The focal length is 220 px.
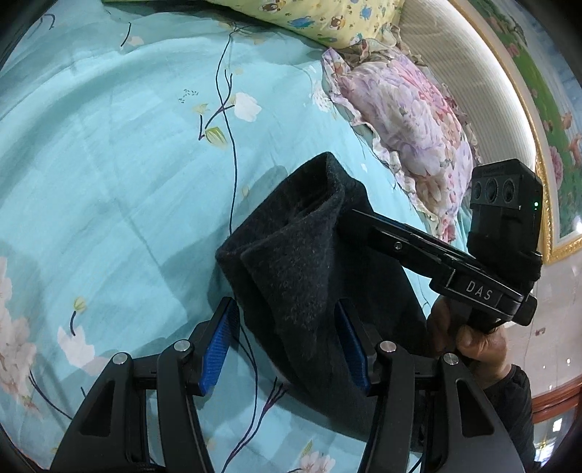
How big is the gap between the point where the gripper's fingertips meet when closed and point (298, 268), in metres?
0.044

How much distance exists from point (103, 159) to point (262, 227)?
9.3 cm

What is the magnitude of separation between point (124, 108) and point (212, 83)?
7.5 centimetres

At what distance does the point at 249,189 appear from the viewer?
0.445ft

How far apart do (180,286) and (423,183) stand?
0.414m

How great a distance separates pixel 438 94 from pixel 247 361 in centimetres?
52.4

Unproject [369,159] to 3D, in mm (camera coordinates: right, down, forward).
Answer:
(114, -117, 277)

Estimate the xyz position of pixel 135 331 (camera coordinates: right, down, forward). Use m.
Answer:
(-0.066, 0.038, 0.077)

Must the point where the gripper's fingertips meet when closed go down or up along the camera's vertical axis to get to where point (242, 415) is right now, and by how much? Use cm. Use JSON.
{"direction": "down", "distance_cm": 5.5}

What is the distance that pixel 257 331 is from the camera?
10.6cm

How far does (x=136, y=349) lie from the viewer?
0.075 m

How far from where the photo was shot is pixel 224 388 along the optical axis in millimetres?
93

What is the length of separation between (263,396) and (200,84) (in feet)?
0.679

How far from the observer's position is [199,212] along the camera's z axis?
0.366 ft

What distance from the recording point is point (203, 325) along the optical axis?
8.9 cm

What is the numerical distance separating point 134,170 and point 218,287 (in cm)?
7.4

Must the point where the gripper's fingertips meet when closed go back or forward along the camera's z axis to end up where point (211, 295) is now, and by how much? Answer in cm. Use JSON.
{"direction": "back", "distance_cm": 2.5}

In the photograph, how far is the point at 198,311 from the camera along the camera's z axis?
99mm

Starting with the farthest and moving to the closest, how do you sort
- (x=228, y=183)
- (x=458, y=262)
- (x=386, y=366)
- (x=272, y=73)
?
(x=272, y=73), (x=228, y=183), (x=458, y=262), (x=386, y=366)

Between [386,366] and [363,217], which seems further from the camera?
[363,217]

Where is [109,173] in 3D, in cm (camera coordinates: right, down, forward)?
(-8.5, -3.5, 8.0)

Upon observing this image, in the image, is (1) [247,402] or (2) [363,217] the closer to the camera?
(1) [247,402]

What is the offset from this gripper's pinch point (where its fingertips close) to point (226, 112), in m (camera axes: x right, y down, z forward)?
(-0.042, -0.129, 0.005)

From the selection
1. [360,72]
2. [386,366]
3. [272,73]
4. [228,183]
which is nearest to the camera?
[386,366]

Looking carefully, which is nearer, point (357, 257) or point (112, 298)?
point (112, 298)

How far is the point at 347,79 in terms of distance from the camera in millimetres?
269

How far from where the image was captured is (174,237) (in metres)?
0.100
